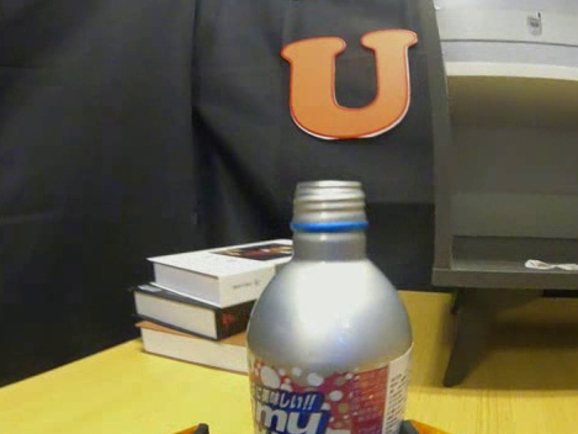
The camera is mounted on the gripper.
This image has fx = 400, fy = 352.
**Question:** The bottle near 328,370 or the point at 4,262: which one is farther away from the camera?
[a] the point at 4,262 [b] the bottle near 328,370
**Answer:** [a] the point at 4,262

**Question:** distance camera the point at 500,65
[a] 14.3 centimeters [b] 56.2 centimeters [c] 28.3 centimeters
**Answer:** [c] 28.3 centimeters

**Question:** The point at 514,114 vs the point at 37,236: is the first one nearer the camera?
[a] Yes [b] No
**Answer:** [a] Yes

